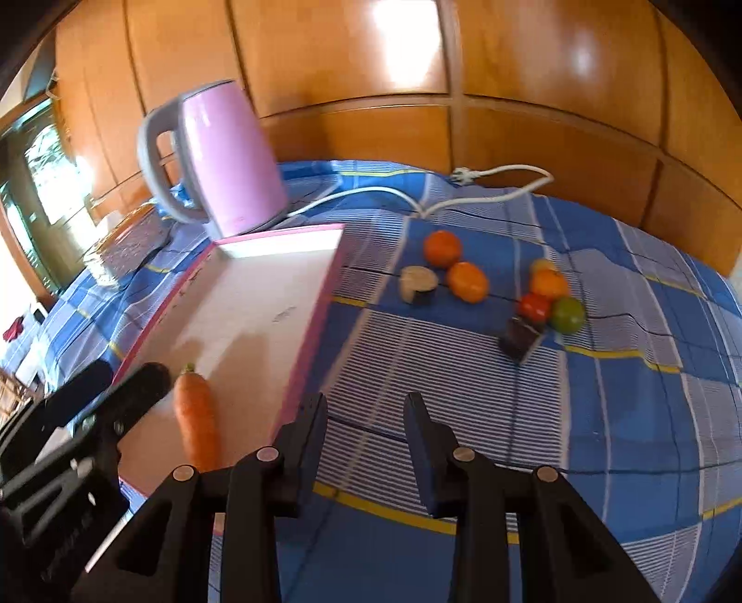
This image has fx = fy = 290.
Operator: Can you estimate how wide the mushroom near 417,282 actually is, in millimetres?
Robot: 33 millimetres
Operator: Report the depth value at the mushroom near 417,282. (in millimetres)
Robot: 238 millimetres
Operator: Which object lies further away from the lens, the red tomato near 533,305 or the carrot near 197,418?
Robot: the red tomato
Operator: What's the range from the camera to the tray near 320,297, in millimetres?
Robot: 224 millimetres
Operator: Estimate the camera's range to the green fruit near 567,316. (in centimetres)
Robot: 19.8 centimetres
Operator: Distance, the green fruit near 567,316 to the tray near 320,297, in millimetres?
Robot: 209 millimetres
